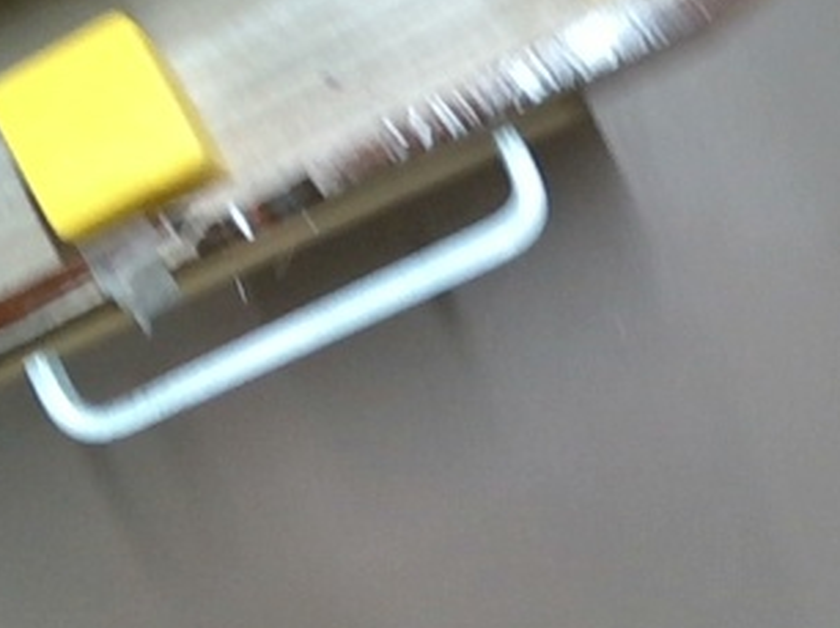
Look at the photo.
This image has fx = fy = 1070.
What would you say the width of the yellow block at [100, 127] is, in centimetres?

5.1

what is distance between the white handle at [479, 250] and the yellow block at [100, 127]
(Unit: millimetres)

116

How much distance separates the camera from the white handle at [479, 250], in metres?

0.322

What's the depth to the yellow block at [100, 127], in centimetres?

30.2

